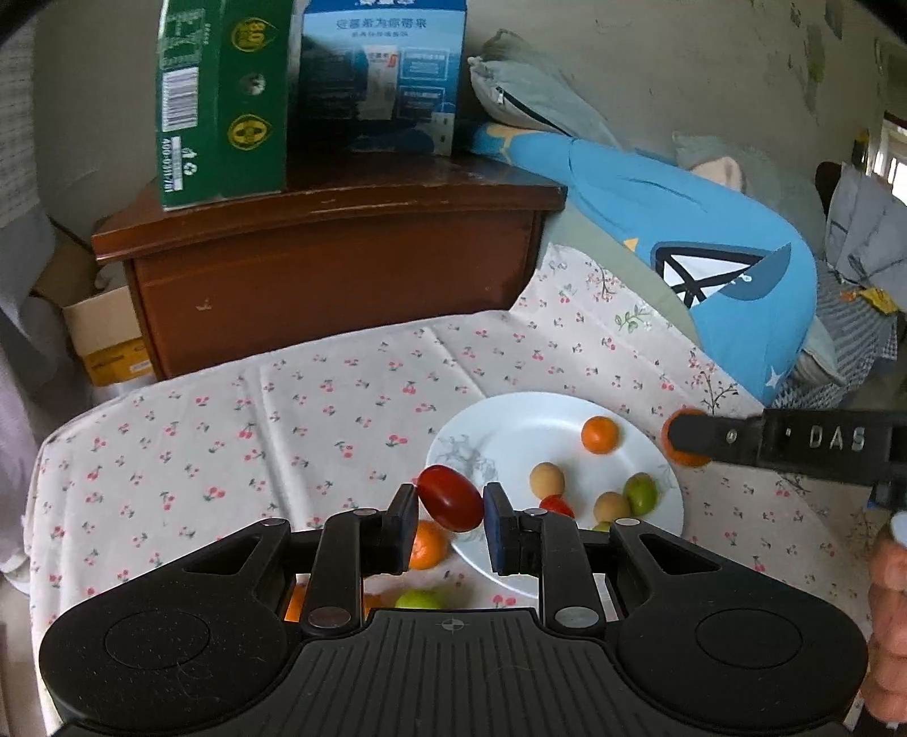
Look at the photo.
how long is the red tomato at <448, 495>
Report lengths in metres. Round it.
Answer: Approx. 0.03 m
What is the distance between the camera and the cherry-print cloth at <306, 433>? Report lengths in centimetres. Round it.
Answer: Approx. 34 cm
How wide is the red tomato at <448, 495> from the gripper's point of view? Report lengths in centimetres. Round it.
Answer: Approx. 2 cm
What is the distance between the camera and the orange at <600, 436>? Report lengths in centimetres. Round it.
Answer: Approx. 34 cm
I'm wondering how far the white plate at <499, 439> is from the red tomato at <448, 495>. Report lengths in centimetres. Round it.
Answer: Approx. 21 cm
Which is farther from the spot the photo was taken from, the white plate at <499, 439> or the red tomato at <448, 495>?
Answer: The white plate
